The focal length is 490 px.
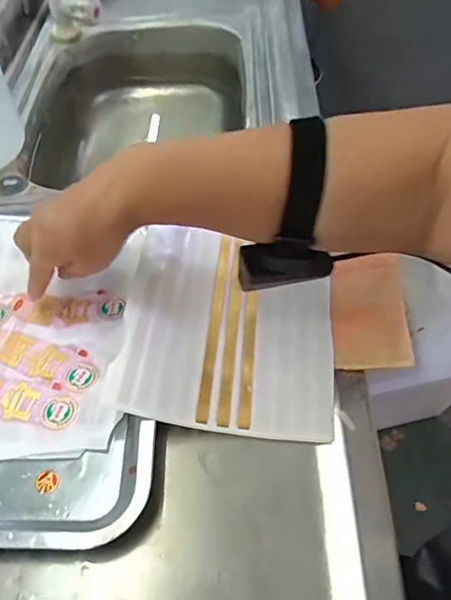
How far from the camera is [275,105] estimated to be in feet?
2.38

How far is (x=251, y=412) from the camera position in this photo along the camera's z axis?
359mm

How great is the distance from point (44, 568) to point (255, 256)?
26.6 cm

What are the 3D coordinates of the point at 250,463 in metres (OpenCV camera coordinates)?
(0.017, 0.119, 0.336)

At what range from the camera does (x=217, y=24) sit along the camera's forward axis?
870mm

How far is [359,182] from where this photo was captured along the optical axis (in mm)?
321

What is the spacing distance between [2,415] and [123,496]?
0.412 ft

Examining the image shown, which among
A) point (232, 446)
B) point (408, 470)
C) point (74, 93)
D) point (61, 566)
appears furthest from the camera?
point (408, 470)

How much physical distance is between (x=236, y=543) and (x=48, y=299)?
0.887 ft

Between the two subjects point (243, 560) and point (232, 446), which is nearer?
point (243, 560)

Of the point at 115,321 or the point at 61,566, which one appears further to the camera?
the point at 115,321

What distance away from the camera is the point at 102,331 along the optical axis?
41.1 cm

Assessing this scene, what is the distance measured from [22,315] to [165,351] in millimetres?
150

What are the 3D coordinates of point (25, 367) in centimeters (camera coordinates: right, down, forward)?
(-16.8, 5.9, 38.9)

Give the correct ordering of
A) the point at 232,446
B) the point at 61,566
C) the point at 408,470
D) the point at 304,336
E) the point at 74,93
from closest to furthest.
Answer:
the point at 61,566
the point at 232,446
the point at 304,336
the point at 74,93
the point at 408,470

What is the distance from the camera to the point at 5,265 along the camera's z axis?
48.1 cm

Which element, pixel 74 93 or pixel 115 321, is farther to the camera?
pixel 74 93

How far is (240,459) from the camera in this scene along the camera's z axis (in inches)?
13.26

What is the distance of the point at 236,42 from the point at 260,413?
0.69 meters

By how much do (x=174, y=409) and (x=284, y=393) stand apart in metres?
0.09

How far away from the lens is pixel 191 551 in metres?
0.29

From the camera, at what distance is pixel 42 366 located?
1.280ft

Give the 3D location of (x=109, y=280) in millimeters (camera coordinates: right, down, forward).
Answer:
(-114, -14, 471)
